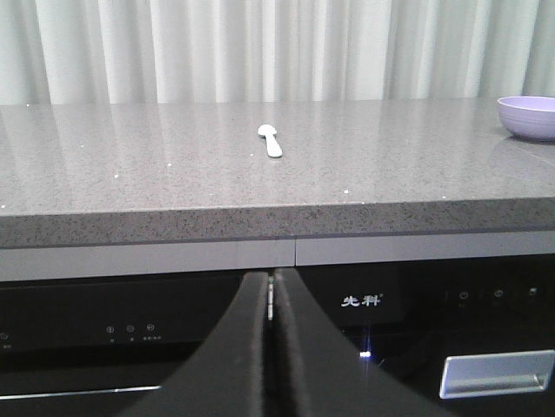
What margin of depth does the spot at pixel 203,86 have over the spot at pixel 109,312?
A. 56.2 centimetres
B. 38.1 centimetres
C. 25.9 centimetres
A.

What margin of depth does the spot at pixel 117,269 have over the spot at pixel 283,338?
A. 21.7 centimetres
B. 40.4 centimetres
B.

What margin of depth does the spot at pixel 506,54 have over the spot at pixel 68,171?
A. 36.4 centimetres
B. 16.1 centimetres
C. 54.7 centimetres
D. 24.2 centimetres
C.

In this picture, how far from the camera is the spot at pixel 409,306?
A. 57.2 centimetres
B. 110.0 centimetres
A.

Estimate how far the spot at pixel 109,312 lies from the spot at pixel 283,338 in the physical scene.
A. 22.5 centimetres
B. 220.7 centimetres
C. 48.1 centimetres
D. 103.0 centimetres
C.

